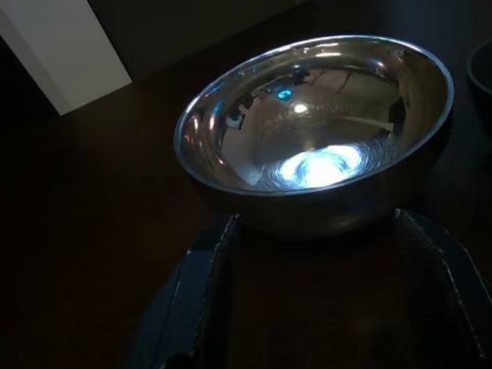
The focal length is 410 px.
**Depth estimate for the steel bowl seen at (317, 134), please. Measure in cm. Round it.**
Somewhere near 30 cm.

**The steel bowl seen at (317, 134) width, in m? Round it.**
Roughly 0.14 m.

